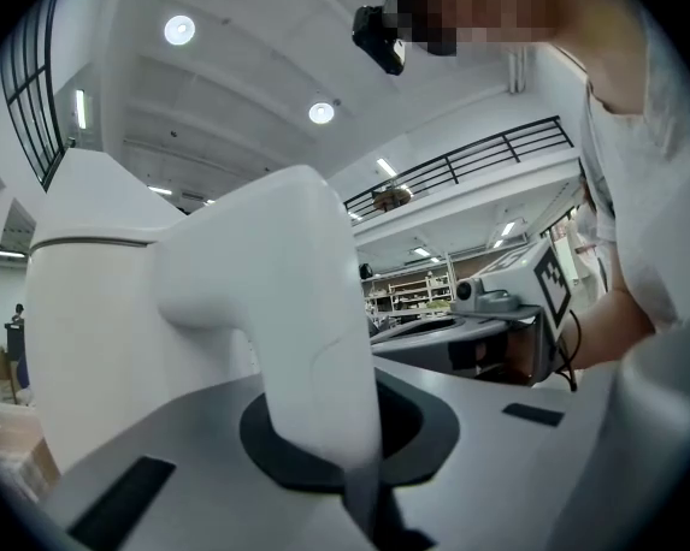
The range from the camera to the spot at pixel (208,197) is 14.7 feet.
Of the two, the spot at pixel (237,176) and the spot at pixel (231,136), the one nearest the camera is the spot at pixel (231,136).
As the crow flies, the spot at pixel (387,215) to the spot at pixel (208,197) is 17.0 feet.
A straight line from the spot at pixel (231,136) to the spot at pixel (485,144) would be 17.2 feet long.
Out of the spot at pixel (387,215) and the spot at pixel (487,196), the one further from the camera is the spot at pixel (387,215).
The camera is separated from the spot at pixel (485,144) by 8.2 feet.
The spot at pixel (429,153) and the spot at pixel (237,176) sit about 16.0 feet from each other.
